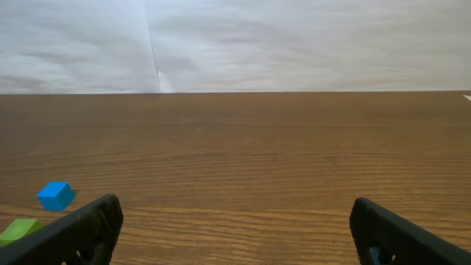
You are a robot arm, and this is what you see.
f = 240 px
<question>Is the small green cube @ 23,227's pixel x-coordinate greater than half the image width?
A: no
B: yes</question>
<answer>A: no</answer>
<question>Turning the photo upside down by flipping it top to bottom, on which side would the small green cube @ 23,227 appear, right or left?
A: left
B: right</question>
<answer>A: left</answer>
